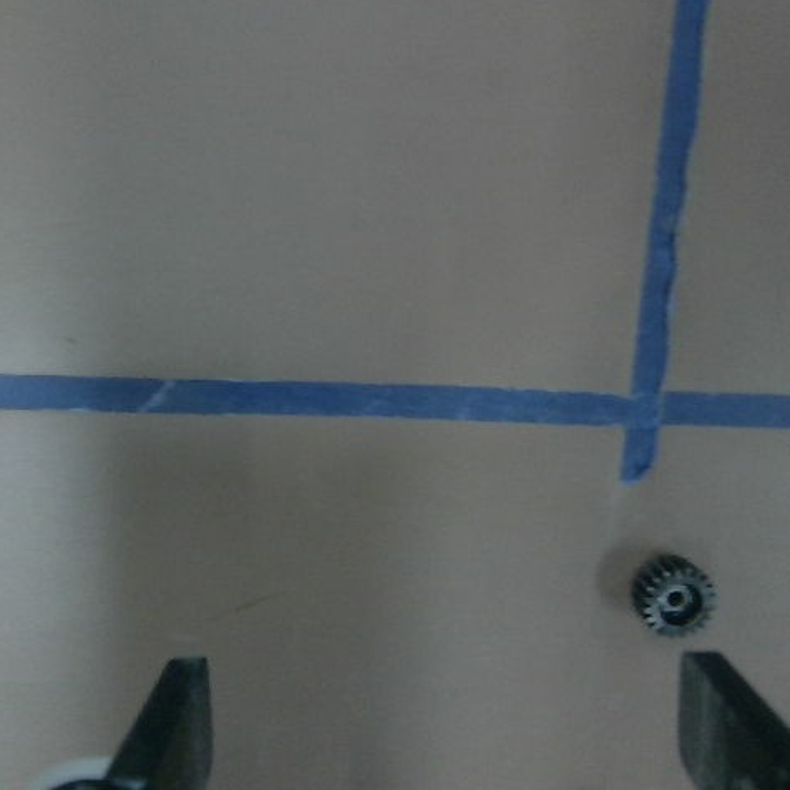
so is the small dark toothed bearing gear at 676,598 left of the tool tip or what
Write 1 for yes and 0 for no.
0

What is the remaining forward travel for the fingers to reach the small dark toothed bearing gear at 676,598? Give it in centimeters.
About 6.6 centimeters along the axis.

